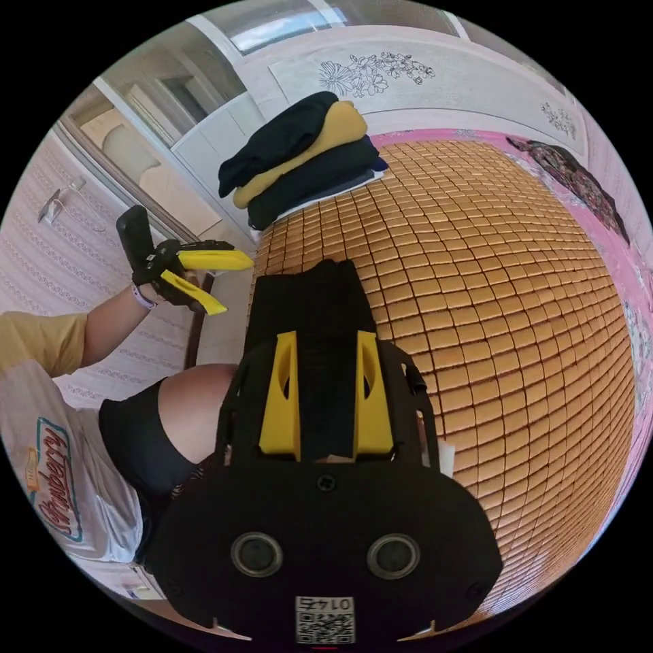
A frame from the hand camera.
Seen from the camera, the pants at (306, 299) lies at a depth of 33.8 cm.
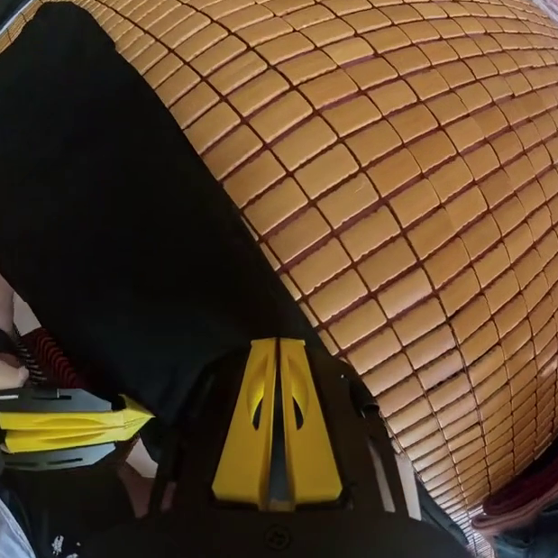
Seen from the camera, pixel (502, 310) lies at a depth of 18.4 cm.
